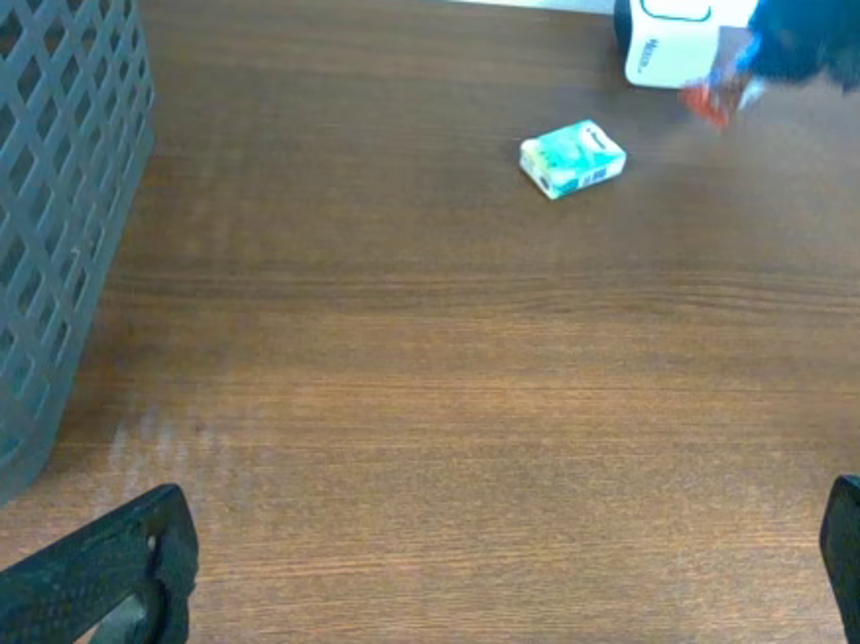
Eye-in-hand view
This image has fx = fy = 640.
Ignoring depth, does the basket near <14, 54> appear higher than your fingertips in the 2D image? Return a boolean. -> true
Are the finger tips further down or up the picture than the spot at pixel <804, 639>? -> up
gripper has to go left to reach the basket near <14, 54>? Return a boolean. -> true
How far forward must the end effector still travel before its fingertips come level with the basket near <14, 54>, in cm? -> 22.2
